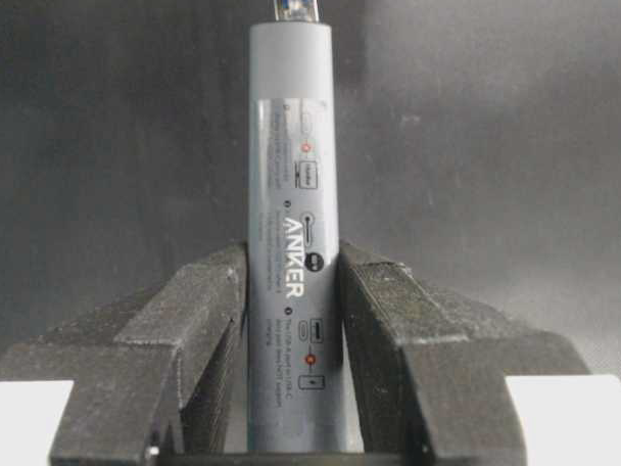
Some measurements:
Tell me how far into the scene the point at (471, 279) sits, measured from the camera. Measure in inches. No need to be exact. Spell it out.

Ten inches

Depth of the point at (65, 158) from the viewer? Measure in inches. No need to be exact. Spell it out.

Ten inches

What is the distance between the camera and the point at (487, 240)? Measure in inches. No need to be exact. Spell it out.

Ten inches

